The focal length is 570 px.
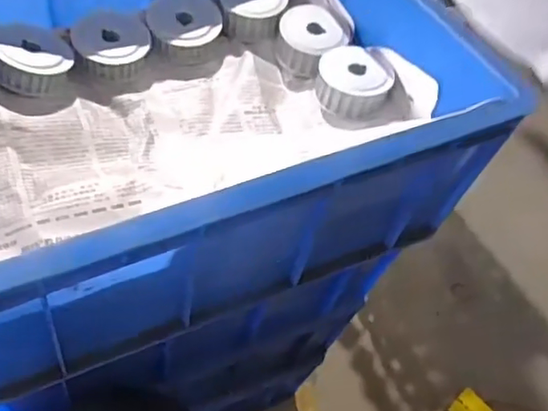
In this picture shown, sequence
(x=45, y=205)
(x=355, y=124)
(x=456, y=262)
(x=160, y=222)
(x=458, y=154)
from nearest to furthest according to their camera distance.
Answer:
(x=160, y=222)
(x=45, y=205)
(x=458, y=154)
(x=355, y=124)
(x=456, y=262)

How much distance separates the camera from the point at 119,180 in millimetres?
398

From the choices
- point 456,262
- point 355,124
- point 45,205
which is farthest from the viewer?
point 456,262

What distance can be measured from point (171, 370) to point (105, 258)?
24.1cm

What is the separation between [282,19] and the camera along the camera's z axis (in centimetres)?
52.4

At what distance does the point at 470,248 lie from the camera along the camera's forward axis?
1100mm

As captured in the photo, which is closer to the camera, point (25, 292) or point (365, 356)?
point (25, 292)

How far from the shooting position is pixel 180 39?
1.626ft

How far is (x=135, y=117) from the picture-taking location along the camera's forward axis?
45.5cm

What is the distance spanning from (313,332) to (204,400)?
15.1 cm

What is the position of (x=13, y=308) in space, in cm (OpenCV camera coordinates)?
(-14.0, 5.5, 28.3)

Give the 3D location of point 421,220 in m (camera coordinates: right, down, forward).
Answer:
(0.117, 0.015, 0.485)

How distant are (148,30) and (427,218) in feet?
0.917

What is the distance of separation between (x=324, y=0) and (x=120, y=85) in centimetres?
20.1

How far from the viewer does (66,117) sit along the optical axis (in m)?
0.434

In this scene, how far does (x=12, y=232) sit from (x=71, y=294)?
79 millimetres

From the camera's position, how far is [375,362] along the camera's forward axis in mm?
912

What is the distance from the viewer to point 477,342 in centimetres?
102.7

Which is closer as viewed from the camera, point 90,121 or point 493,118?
point 493,118

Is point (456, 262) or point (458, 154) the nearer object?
point (458, 154)

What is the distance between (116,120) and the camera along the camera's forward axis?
1.474 ft

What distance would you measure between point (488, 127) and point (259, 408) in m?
0.545

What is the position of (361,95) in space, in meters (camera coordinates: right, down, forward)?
(0.066, -0.084, 0.481)
